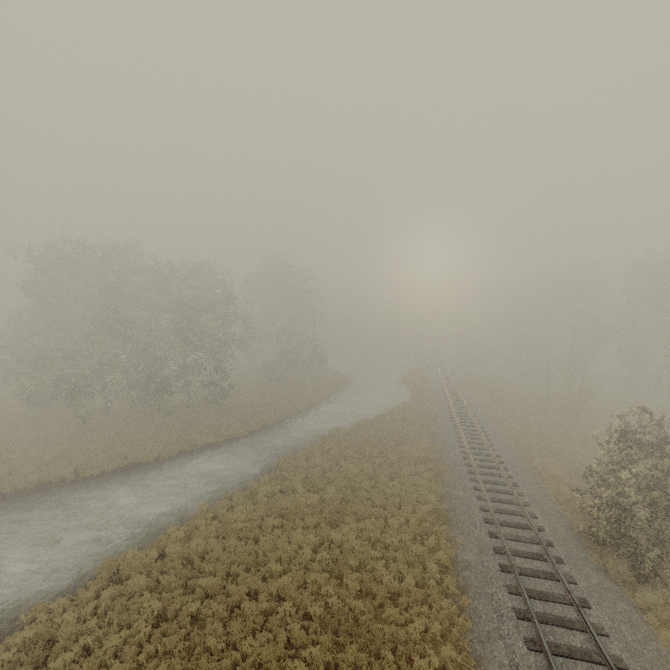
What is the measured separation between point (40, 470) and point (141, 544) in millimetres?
11449

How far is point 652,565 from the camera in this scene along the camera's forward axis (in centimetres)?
1366

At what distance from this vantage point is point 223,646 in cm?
996

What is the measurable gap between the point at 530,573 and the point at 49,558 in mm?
19330

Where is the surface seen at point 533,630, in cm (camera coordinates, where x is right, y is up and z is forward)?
(603, -899, 1018)

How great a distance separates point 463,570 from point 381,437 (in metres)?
14.4

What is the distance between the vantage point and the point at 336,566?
42.2ft

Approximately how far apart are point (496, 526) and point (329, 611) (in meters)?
8.32

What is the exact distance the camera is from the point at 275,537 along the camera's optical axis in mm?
15172

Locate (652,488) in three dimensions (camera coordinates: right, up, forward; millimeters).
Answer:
(12248, -5912, 12914)

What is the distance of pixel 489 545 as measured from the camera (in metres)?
13.9

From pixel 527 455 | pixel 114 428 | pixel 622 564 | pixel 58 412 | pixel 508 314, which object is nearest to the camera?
pixel 622 564

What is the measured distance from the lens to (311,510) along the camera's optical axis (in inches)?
677

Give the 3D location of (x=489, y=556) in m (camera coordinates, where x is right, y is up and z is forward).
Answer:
(6.14, -8.80, 13.31)

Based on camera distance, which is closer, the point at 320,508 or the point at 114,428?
the point at 320,508

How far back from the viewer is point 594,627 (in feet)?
33.6

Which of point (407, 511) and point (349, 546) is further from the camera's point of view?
point (407, 511)

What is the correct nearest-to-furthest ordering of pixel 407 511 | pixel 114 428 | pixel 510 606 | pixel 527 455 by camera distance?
pixel 510 606
pixel 407 511
pixel 527 455
pixel 114 428

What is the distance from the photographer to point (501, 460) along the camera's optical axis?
72.5ft

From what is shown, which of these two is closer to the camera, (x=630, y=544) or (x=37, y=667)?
(x=37, y=667)
